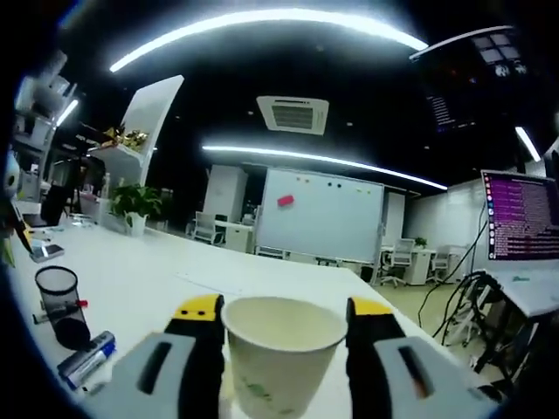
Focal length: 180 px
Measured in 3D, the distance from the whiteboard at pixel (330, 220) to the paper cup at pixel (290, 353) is 128.1 cm.
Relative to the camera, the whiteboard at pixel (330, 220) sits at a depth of 130.2 cm.
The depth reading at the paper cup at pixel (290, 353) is 5.8 cm.
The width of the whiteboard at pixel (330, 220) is 59.9 cm.
